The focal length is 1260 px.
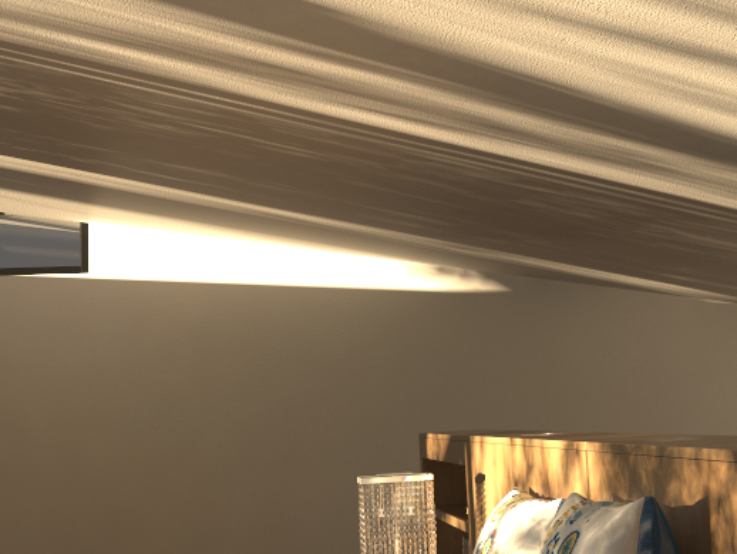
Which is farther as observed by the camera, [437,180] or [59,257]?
[59,257]

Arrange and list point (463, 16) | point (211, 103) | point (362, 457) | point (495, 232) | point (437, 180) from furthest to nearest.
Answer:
point (362, 457)
point (495, 232)
point (437, 180)
point (211, 103)
point (463, 16)

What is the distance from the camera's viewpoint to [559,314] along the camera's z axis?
7761mm

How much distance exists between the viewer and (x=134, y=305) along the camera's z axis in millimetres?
7516

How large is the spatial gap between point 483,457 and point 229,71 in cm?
153

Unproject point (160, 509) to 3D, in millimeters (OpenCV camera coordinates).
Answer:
(-1197, 1337, 7398)

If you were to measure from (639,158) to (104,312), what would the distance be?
13.0ft

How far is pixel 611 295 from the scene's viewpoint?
7.81 metres

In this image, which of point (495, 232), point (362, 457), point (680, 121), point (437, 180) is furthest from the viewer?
point (362, 457)

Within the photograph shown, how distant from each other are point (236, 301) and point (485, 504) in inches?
142

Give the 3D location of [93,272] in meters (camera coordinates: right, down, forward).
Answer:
(-1.60, -0.03, 7.51)

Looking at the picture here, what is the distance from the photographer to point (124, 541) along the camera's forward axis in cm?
736

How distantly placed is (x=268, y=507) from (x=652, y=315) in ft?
8.66

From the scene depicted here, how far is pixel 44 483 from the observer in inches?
289

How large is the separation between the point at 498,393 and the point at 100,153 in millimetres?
3149

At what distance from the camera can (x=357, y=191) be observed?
18.7ft

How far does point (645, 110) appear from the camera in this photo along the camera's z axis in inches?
152

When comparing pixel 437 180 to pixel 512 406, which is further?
pixel 512 406

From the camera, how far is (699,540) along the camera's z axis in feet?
7.30

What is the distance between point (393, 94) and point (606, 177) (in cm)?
118

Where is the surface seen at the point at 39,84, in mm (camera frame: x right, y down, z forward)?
(-1143, -671, 4476)

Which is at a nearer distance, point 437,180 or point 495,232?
point 437,180

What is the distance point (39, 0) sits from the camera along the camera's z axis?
11.6ft
